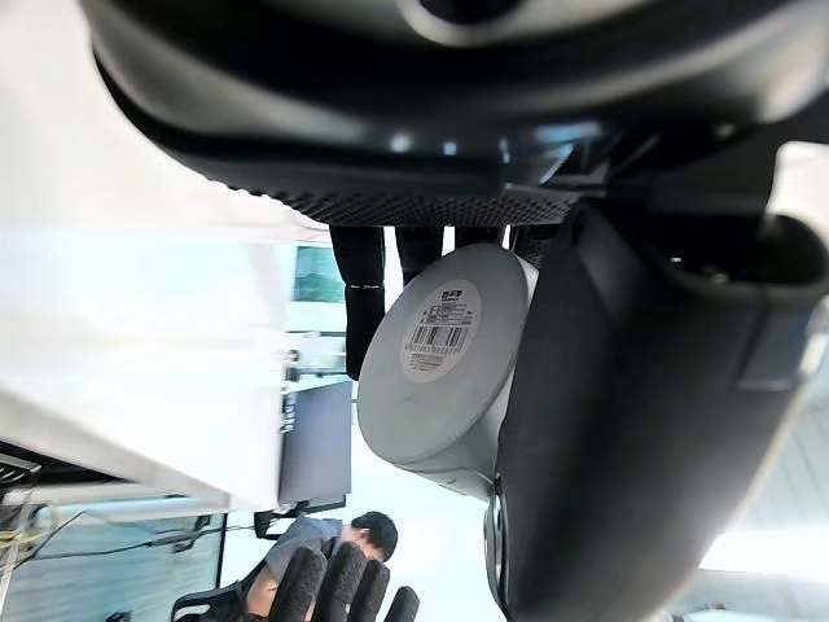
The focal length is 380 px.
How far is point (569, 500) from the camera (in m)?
0.053
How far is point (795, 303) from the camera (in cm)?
3.5
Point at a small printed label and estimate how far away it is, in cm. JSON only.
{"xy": [438, 336], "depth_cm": 10.3}
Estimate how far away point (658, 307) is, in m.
0.038
